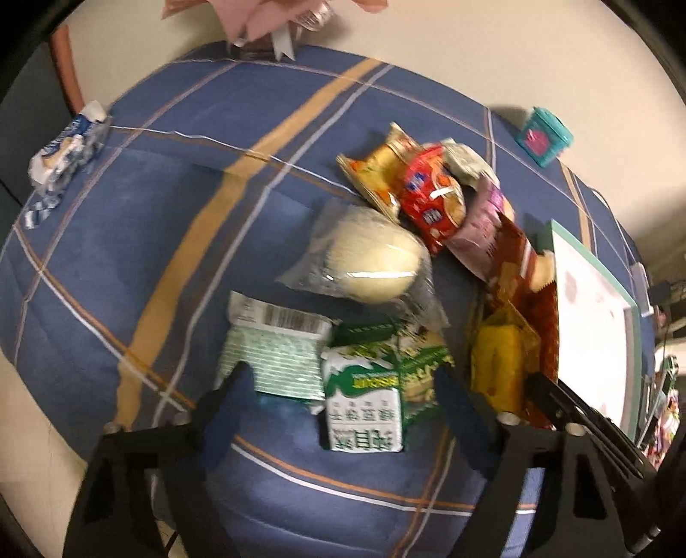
Input: Depth estimate for the green-and-white carton at (x=365, y=408), please.
[A] 18 cm
[B] 13 cm
[C] 9 cm
[D] 6 cm
Output: [B]
Input: Say whether the pale green striped packet at (x=275, y=356) sits closer to the lens than the blue plaid cloth at (x=129, y=258) does.
[A] Yes
[B] No
Output: [A]
Input: What's the difference between how far the point at (x=135, y=223) is and how far the point at (x=383, y=239) is from the camera?
[A] 2 cm
[B] 1 cm
Output: [A]
Input: does the point at (x=418, y=432) sit further than 7 cm away from the lens
[A] No
[B] Yes
Output: [B]
Input: How far away from the viewer does the point at (x=524, y=111) sit?
[A] 16 cm
[B] 32 cm
Output: [B]
